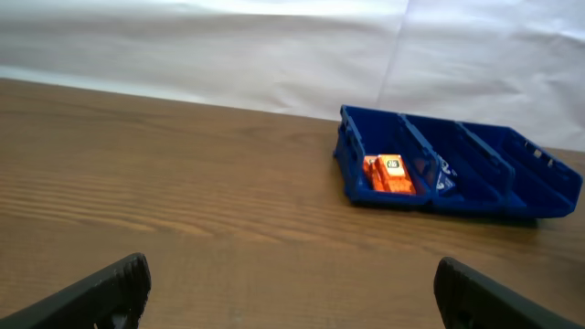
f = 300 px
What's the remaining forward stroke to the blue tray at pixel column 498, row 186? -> 0.28 metres.
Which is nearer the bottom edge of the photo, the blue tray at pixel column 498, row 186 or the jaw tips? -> The jaw tips.
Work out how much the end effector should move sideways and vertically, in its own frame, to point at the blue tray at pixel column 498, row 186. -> 0.26 metres right / 0.12 metres down.
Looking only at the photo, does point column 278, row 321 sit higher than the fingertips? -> No.
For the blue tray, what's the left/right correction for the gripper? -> 0.26 metres right.
